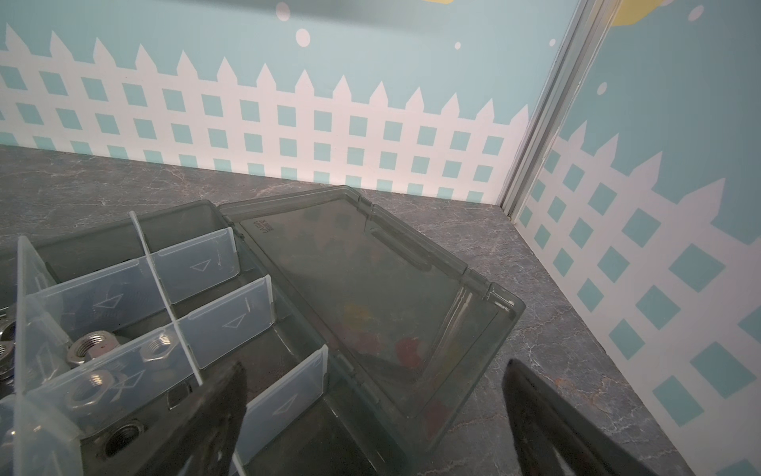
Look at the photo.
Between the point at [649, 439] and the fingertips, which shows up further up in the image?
The fingertips.

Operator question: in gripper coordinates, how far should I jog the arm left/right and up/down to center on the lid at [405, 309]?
3.4 centimetres to the right / 10.3 centimetres down.

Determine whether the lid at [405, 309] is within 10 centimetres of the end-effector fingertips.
No.

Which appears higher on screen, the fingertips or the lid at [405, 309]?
The lid at [405, 309].

